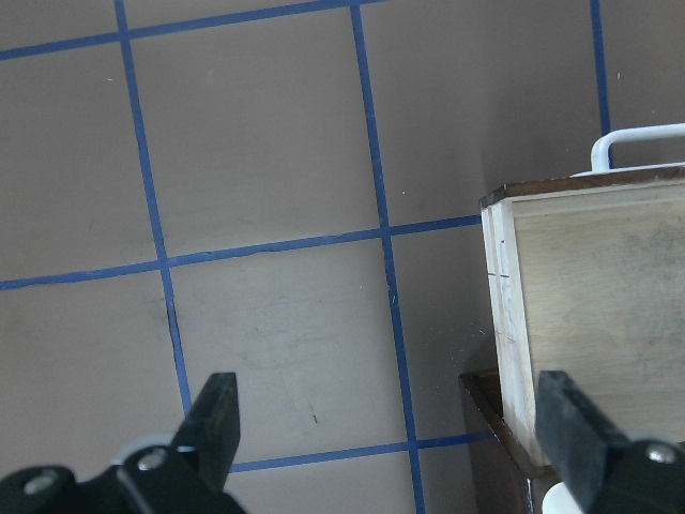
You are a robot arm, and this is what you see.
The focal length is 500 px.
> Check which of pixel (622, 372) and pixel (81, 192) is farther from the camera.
pixel (81, 192)
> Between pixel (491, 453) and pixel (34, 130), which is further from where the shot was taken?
pixel (34, 130)
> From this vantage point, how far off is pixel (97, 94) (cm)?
51.6cm
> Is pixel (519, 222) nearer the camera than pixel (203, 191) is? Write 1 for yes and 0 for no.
1
